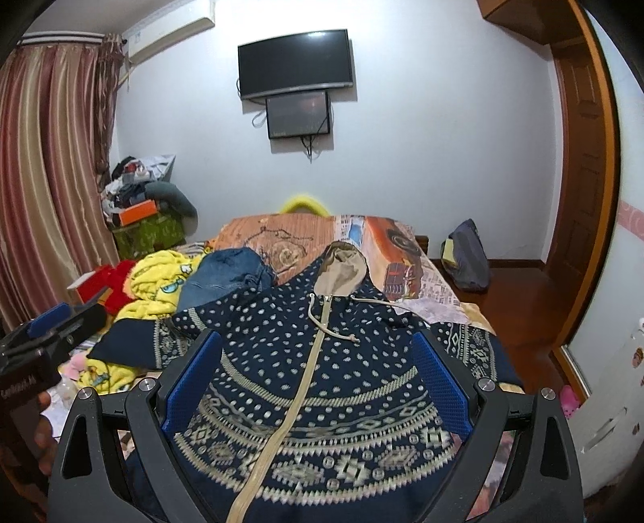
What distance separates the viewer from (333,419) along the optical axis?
257 mm

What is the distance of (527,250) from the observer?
151.2 centimetres

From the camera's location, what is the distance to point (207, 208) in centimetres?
175.5

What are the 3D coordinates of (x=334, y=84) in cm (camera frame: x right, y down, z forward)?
(12.3, -108.5, 119.8)

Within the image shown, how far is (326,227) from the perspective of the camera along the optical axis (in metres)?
0.94

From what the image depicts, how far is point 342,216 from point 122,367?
0.92 meters

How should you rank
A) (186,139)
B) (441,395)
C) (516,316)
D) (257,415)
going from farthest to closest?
(186,139), (516,316), (257,415), (441,395)

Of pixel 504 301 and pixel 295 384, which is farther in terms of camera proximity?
pixel 504 301

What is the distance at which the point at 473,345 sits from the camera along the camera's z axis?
0.37 metres

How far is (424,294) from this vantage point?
23.41 inches

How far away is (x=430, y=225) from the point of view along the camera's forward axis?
1587 mm

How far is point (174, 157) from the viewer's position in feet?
5.22

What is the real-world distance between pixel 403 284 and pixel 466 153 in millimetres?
1292

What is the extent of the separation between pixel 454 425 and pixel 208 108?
6.409ft

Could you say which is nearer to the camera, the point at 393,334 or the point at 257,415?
the point at 257,415

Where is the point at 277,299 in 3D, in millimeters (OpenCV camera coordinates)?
(-77, 70, 517)

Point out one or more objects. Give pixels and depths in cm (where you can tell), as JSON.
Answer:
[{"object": "yellow cartoon garment", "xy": [160, 281], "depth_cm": 65.0}, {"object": "curtain", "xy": [56, 181]}, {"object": "dark bag", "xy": [467, 257], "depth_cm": 137.7}, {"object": "navy hooded sweater", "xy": [322, 374], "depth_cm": 34.6}, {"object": "bed", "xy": [305, 237], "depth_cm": 89.9}]

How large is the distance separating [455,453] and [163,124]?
2.29m
